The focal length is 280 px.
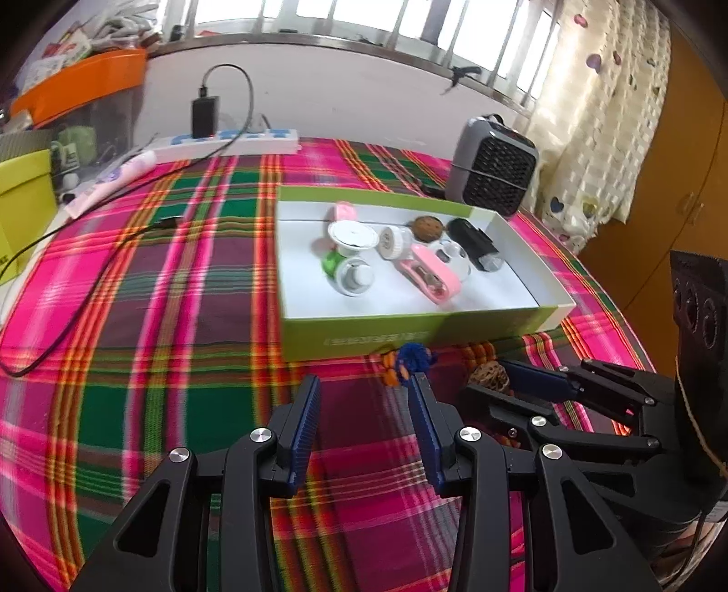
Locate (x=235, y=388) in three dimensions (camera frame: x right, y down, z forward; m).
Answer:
(-0.066, 0.041, 0.129)

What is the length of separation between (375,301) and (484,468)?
14.1 centimetres

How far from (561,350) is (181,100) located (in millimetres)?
718

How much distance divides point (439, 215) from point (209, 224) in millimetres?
223

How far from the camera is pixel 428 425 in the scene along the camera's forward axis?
0.275 feet

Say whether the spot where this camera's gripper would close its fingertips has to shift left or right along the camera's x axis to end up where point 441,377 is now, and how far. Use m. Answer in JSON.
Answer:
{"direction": "right", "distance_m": 0.047}

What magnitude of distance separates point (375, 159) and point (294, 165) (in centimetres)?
15.7

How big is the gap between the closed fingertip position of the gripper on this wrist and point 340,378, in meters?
0.022

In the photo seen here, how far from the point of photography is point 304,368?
146 millimetres

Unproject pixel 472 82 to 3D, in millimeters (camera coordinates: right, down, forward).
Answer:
(259, -541, 467)

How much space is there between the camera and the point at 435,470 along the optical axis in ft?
0.227

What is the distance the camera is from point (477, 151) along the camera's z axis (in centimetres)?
27.3

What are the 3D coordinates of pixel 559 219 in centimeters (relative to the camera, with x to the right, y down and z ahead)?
(58.3, -26.6, 65.4)

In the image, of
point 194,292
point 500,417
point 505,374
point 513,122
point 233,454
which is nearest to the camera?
point 233,454

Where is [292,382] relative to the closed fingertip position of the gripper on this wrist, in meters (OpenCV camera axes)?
(-0.037, 0.003, 0.009)

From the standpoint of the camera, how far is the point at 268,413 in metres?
0.126

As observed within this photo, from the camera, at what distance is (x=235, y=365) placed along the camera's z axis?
13.8 centimetres

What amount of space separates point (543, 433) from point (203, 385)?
0.162 meters

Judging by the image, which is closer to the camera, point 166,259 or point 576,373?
point 576,373

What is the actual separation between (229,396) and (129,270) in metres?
0.140

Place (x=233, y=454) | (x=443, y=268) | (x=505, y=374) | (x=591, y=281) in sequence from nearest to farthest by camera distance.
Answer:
(x=233, y=454) < (x=505, y=374) < (x=443, y=268) < (x=591, y=281)

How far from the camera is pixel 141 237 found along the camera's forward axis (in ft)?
0.604

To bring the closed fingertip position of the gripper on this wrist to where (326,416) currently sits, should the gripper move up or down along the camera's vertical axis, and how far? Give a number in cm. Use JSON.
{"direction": "down", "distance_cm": 1.9}

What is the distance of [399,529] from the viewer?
9.9 cm

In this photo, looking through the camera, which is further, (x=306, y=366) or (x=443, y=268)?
(x=443, y=268)

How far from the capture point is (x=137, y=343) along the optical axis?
127 mm

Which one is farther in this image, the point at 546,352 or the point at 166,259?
the point at 546,352
